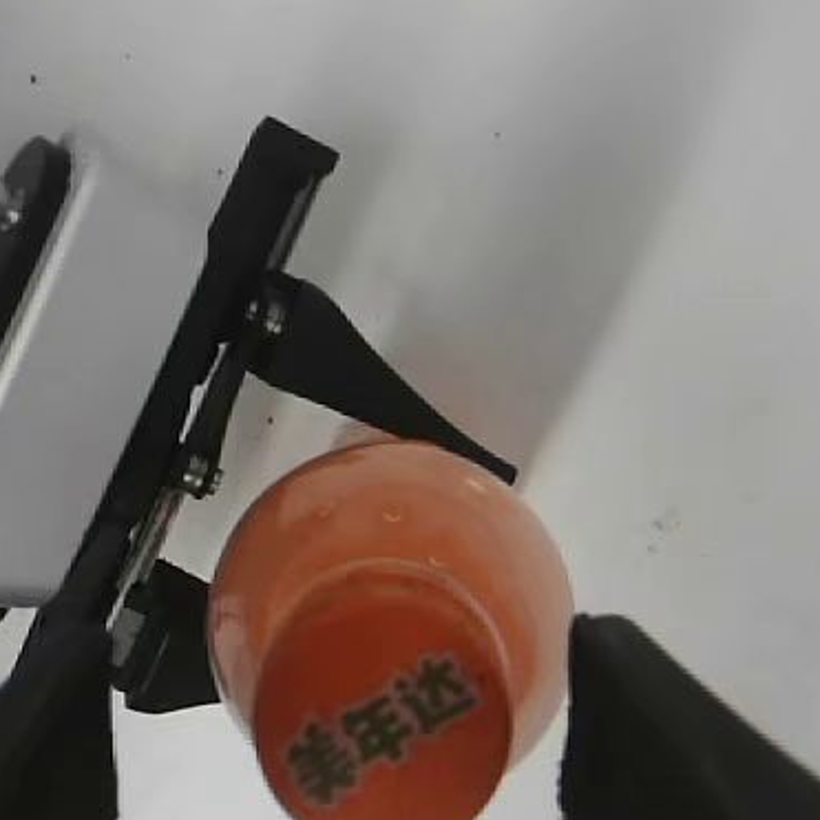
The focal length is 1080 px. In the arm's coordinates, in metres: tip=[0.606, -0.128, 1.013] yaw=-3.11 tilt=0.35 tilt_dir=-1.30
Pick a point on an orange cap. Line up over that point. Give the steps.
Orange cap: at (383, 721)
Where the gripper would land: (341, 708)
Offset right in the image ≈ 0.005 m
Offset up in the image ≈ -0.001 m
Image right, in the arm's axes = (cos(yaw), sin(yaw)) = (cos(-3.11), sin(-3.11)) = (-1.000, -0.032)
Image up, in the arm's axes = (-sin(yaw), cos(yaw)) = (0.032, -1.000)
Move = offset right * image right + offset up * image up = 0.005 * (-1.000, -0.032) + (-0.001) * (0.032, -1.000) = (-0.005, 0.001) m
New position = tip + move = (0.606, -0.128) + (-0.005, 0.001) = (0.601, -0.127) m
Distance to move = sqrt((-0.005)^2 + 0.001^2) = 0.005 m
Lined up already (within 0.02 m)? 0.005 < 0.02, so yes
